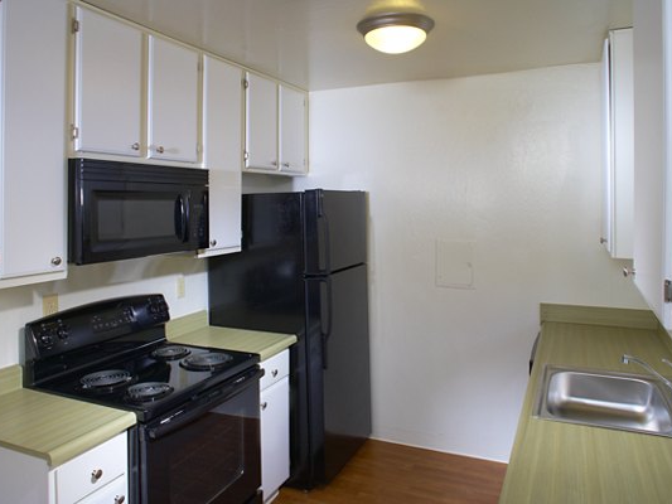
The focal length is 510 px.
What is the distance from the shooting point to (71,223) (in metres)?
1.87

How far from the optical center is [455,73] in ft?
10.0

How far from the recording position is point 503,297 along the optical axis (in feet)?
10.1

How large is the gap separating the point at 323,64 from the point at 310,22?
659mm

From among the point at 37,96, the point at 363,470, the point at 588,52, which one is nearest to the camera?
the point at 37,96

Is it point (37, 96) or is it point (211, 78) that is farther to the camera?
point (211, 78)

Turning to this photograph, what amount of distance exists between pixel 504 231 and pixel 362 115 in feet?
3.88

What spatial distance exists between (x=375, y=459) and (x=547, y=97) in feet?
7.87

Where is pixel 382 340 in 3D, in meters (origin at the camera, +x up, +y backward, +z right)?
(-0.59, -3.42, 0.31)

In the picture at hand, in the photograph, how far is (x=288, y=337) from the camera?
2807 millimetres

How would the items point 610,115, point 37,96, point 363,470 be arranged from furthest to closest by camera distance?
point 363,470, point 610,115, point 37,96

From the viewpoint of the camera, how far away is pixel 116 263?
8.04 feet

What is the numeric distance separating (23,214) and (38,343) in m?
0.58

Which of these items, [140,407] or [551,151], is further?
[551,151]

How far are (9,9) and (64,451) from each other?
138 cm

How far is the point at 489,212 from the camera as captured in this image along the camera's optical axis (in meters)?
3.10

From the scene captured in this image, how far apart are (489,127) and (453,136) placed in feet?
0.72

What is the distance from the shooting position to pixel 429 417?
131 inches

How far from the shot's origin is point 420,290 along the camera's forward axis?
330cm

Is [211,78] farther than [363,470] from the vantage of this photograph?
No

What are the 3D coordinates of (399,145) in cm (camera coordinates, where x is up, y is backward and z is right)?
(68, -330, 41)

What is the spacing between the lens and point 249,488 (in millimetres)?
2394

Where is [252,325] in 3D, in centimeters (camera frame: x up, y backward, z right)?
(-42, -295, -48)
